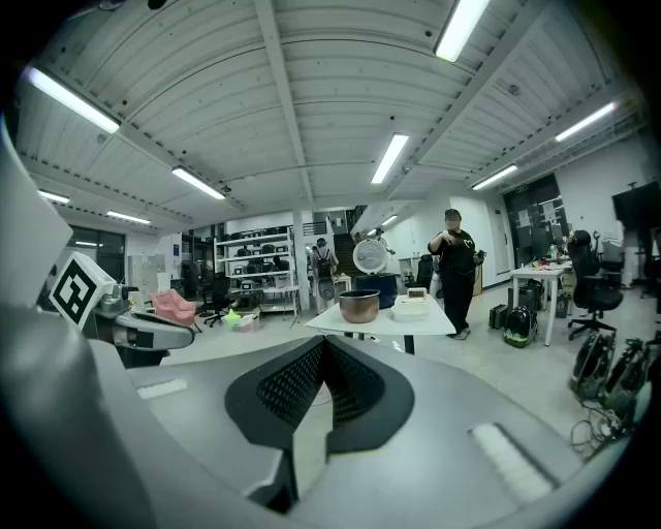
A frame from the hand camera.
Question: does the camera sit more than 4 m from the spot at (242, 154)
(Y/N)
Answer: N

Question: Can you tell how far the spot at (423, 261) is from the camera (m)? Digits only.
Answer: 3.40

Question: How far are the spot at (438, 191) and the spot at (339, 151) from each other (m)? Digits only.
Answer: 2.79

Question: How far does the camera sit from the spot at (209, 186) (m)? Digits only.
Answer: 2.10

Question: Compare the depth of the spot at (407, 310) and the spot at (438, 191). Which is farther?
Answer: spot at (438, 191)

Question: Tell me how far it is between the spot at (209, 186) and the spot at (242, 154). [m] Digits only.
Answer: 0.78

